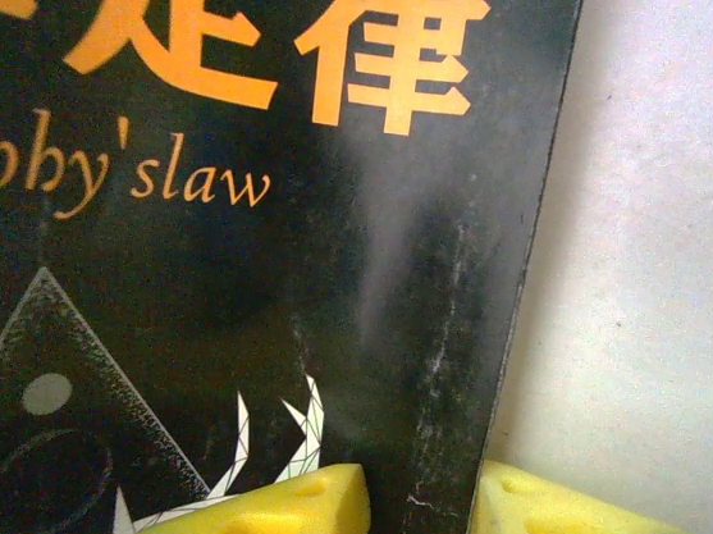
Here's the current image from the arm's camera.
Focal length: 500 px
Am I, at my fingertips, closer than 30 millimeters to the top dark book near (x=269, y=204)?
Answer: No.
